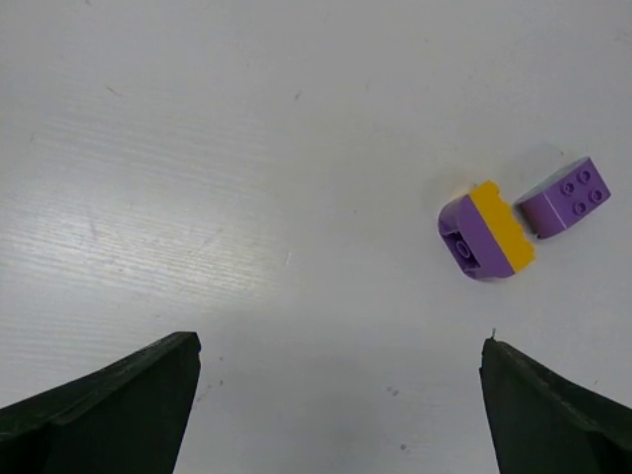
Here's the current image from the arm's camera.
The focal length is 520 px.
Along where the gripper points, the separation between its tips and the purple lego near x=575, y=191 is 19.9 cm.
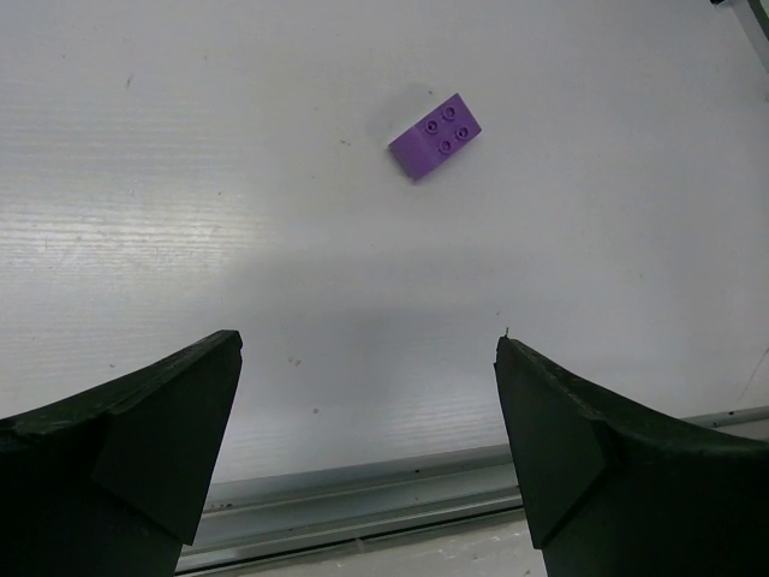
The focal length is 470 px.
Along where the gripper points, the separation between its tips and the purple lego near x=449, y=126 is 20.7 cm.
